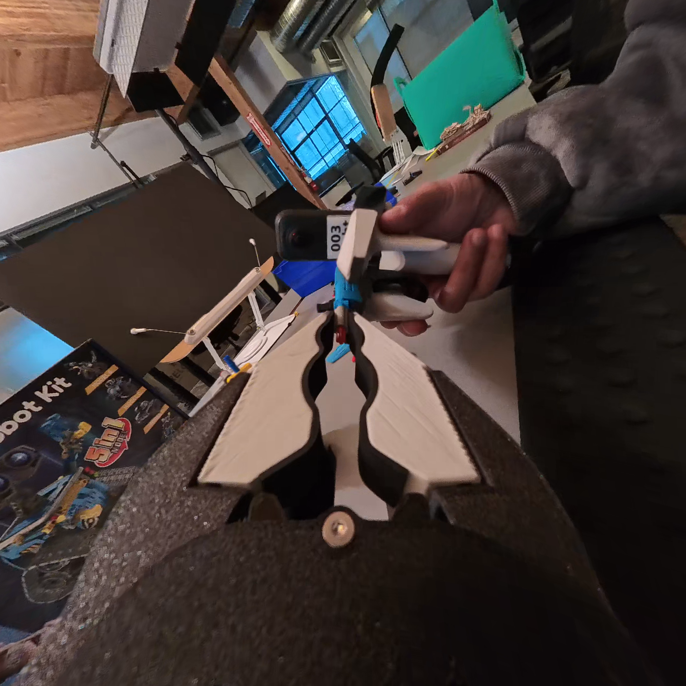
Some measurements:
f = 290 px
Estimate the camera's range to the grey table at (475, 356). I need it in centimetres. ~24.4 cm
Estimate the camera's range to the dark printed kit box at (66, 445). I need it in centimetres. ~34.6 cm
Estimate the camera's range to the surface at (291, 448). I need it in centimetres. ~7.0 cm
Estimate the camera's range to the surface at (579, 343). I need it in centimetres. ~17.2 cm
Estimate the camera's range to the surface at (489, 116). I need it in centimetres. ~99.1 cm
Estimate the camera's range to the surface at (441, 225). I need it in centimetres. ~21.0 cm
